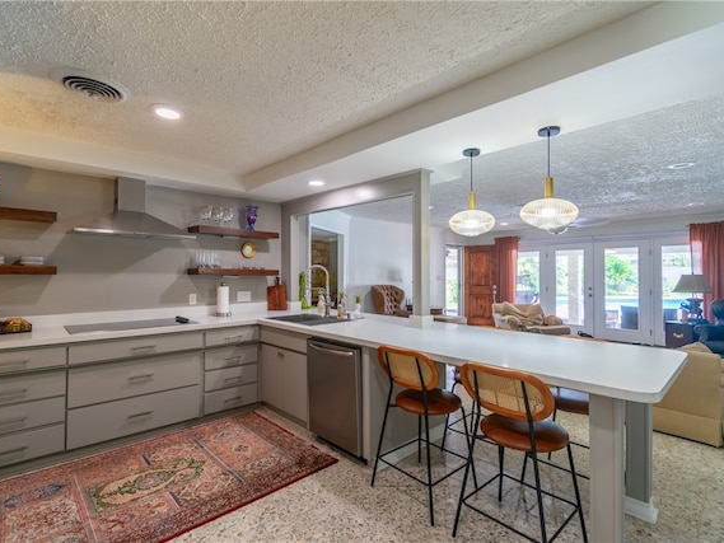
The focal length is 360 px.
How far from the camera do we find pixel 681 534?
186cm

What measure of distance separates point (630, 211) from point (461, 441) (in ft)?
17.8

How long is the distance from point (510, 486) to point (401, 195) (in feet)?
7.44

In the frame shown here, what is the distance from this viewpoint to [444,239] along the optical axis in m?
8.56

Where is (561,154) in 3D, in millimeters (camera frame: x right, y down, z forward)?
(1771, -1040, 3210)

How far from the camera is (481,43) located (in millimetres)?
1610

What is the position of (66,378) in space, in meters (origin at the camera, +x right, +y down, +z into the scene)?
(-2.04, 0.74, 2.45)

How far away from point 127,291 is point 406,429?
2731 mm

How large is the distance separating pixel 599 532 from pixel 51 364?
3207mm

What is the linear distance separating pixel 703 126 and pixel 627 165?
91 cm

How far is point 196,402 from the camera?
9.95 feet

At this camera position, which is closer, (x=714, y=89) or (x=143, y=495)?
(x=714, y=89)

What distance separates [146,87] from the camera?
196 cm

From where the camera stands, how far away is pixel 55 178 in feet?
9.53

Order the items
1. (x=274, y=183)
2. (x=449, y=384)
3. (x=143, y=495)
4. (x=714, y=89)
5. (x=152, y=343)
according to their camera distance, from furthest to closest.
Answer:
(x=449, y=384)
(x=274, y=183)
(x=152, y=343)
(x=143, y=495)
(x=714, y=89)

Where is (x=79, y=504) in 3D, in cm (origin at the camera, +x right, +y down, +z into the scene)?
(-162, 133, 203)

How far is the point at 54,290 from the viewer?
2.89 m

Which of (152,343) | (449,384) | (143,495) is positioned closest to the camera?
(143,495)

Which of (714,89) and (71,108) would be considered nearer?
(714,89)

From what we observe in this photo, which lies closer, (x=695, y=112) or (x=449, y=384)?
(x=695, y=112)

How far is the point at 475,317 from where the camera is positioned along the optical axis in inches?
345

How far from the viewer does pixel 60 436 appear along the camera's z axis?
2.43 metres

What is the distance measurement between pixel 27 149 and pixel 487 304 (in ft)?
27.3
